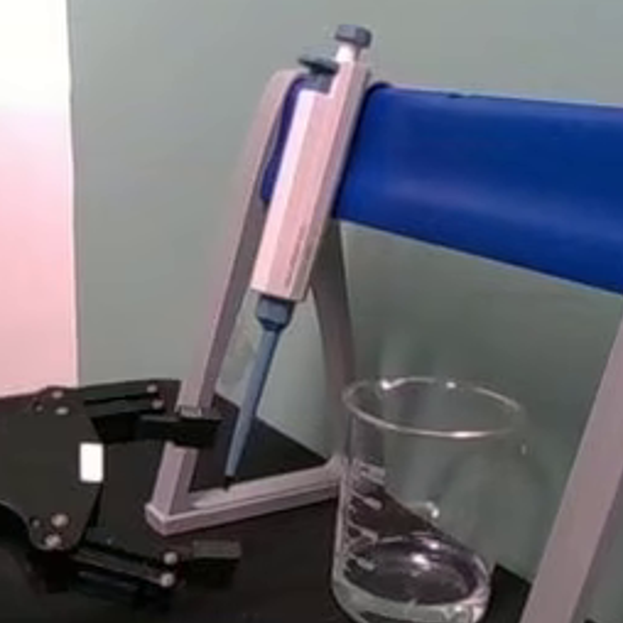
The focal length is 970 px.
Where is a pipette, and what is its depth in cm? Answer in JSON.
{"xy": [327, 101], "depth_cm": 46.9}
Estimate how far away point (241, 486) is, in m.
0.638
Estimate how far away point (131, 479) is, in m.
0.674
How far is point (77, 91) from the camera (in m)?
1.015
